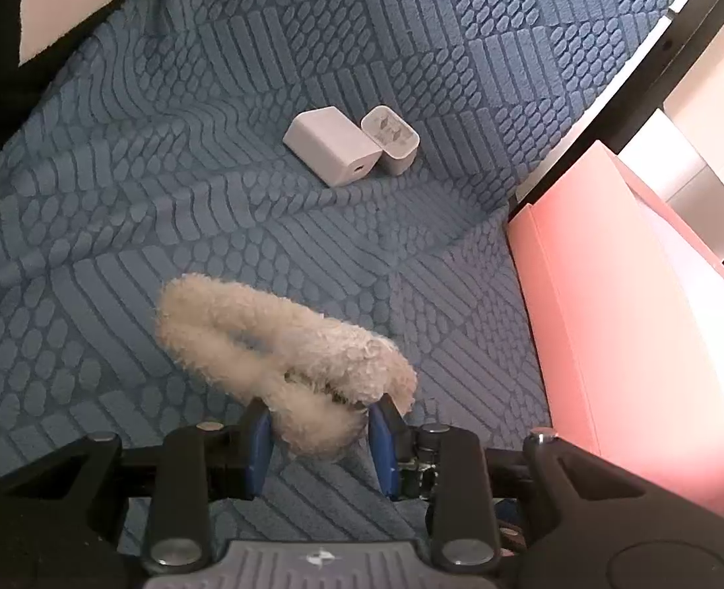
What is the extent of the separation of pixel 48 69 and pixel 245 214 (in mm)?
144

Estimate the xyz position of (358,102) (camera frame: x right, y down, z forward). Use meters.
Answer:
(-0.001, -0.152, 0.379)

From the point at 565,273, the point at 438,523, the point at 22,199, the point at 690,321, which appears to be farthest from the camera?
the point at 565,273

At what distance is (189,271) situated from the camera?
0.244 meters

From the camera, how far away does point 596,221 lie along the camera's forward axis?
0.361m

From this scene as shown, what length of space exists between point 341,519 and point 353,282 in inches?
5.66

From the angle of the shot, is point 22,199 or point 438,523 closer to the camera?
point 438,523

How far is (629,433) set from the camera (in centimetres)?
27.2

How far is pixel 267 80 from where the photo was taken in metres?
0.351

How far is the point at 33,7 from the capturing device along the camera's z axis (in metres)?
0.168

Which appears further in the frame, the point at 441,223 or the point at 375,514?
the point at 441,223

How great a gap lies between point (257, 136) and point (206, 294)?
21.3cm

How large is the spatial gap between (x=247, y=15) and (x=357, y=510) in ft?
1.099

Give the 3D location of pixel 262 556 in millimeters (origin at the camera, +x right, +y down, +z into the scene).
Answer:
(-13, 35, 60)

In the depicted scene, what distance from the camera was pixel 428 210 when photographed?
0.399 metres

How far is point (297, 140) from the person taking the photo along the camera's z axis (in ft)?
1.122

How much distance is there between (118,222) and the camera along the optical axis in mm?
229

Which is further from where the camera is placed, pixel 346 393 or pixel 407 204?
pixel 407 204

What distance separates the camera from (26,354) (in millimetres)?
174

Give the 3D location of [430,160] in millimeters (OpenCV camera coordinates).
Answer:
(60, -115, 420)

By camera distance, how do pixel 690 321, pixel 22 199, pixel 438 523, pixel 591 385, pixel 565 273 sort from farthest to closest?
pixel 565 273
pixel 591 385
pixel 690 321
pixel 22 199
pixel 438 523

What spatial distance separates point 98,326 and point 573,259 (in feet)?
1.094

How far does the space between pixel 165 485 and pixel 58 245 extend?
6.78 inches
